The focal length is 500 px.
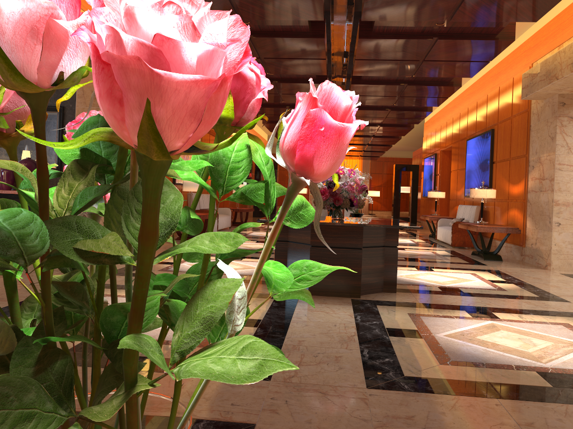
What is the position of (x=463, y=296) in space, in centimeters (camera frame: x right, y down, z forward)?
(187, 108, 524)

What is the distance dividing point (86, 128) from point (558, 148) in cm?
853

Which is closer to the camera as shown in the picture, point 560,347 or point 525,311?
point 560,347

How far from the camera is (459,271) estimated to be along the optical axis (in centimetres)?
716

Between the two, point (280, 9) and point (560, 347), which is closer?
point (560, 347)

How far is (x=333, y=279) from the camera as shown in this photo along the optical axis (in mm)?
4929

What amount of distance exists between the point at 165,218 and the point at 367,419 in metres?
2.24

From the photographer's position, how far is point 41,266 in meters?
0.27

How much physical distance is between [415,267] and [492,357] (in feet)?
13.7

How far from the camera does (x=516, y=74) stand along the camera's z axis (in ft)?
30.8

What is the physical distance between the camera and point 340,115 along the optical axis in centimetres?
29

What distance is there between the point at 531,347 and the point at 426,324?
78cm

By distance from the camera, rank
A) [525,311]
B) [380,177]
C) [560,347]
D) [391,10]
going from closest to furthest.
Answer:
1. [560,347]
2. [525,311]
3. [391,10]
4. [380,177]

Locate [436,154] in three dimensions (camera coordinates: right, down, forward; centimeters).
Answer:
(493, -133, 1633)

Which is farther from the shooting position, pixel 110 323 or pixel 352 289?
pixel 352 289

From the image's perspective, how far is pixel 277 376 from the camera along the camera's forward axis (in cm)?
270

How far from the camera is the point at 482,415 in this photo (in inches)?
91.1

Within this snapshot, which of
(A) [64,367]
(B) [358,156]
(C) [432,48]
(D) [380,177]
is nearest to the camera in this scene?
(A) [64,367]

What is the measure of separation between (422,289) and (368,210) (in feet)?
88.5

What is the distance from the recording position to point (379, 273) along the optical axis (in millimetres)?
5227

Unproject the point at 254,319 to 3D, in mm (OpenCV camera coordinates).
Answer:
(-253, 985, 3897)

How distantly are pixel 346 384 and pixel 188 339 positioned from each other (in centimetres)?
259

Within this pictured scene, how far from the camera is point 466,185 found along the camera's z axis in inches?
486
